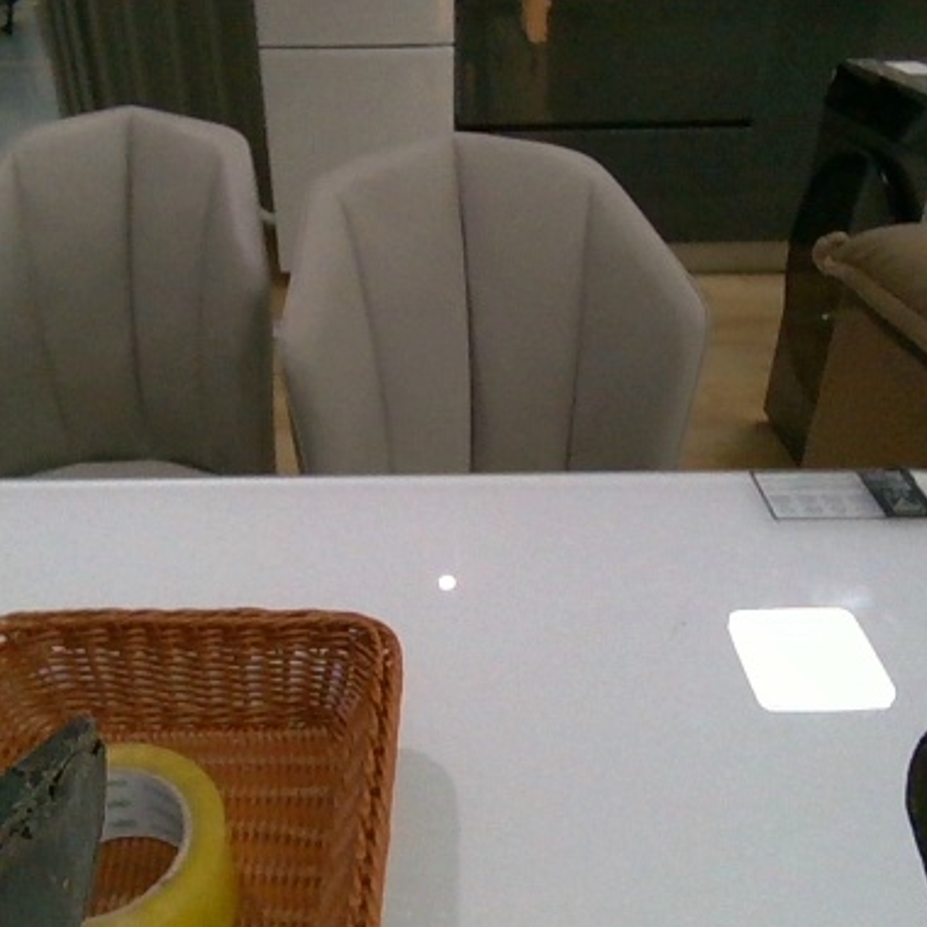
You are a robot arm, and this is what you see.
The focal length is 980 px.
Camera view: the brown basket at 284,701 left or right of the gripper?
From what I can see, left.

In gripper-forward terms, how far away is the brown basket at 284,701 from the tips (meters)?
About 0.34m along the axis.

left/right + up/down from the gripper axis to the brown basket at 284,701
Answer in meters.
The gripper should go 0.09m left and 0.27m down.

